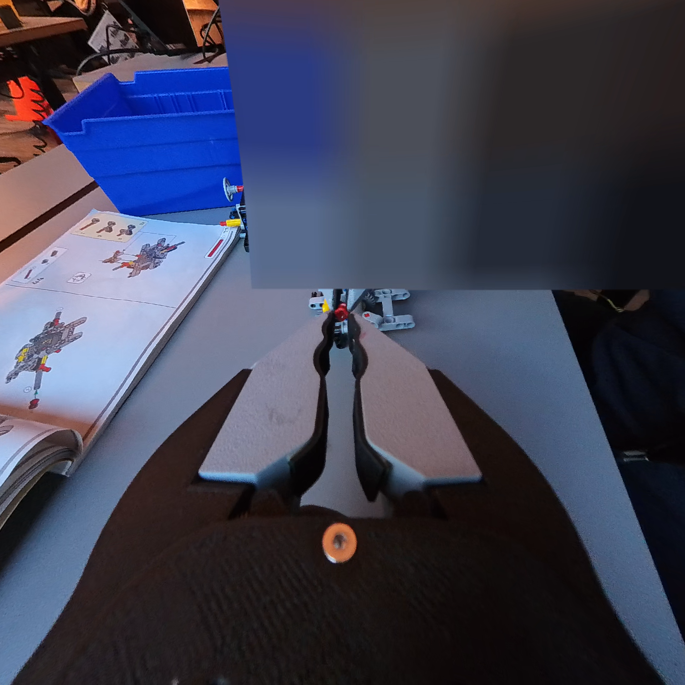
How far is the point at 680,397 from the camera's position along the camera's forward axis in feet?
0.610

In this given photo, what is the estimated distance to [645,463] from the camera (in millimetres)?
197

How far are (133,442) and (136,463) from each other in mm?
16

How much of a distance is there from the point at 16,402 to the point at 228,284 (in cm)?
17.3

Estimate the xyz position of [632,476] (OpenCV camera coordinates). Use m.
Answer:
(0.207, 0.096, 0.205)

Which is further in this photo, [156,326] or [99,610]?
[156,326]

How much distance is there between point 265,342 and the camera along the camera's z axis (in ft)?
0.787

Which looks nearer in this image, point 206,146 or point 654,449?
point 654,449

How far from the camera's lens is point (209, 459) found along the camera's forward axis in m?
0.068

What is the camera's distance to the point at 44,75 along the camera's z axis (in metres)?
1.464

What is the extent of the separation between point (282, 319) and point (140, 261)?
0.576ft

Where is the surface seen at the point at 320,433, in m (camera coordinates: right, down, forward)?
(-0.006, 0.023, 0.074)

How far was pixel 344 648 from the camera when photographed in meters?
0.039

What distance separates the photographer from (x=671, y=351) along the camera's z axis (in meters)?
0.205

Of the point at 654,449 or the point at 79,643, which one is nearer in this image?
the point at 79,643

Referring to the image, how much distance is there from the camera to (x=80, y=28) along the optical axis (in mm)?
1409

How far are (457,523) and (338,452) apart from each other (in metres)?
0.136
